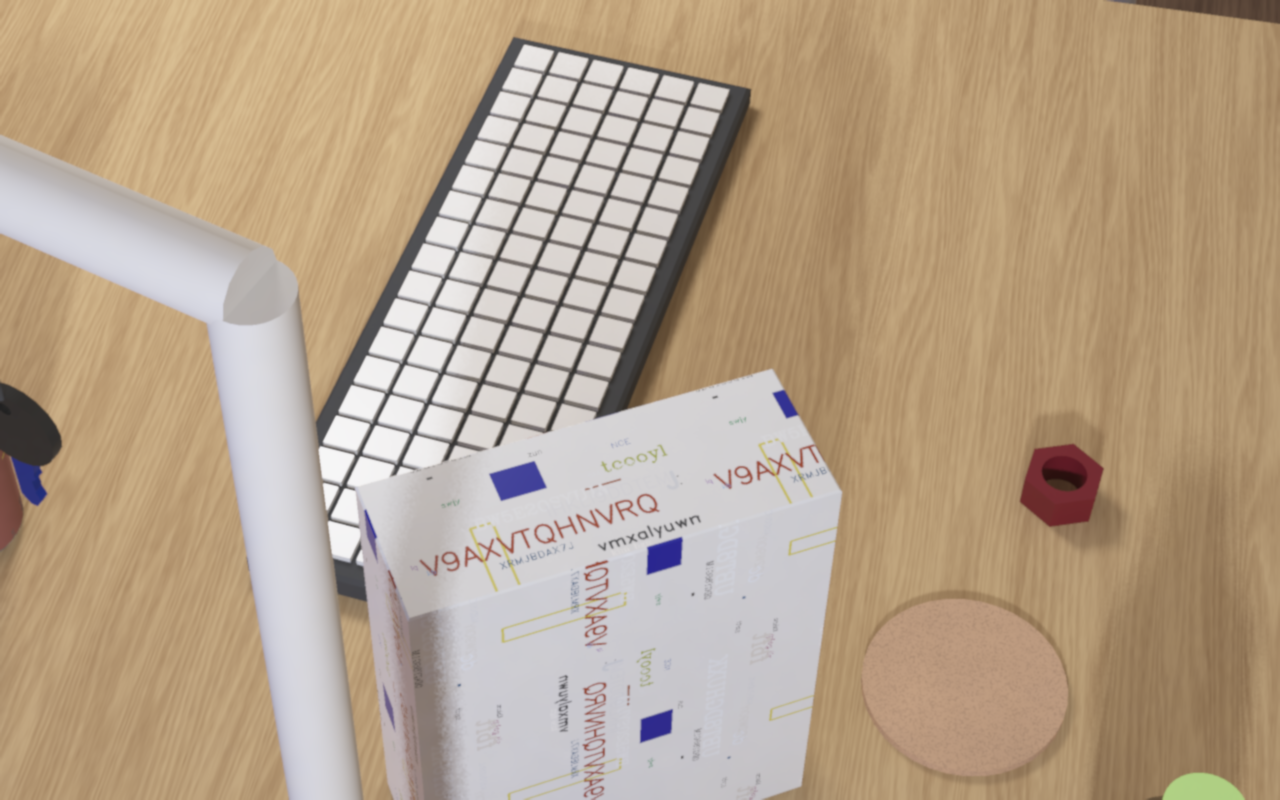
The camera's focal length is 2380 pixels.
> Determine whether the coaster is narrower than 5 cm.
No
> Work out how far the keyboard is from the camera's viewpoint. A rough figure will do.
114 cm
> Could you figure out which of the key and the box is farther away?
The box
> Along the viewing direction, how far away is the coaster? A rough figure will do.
100 cm
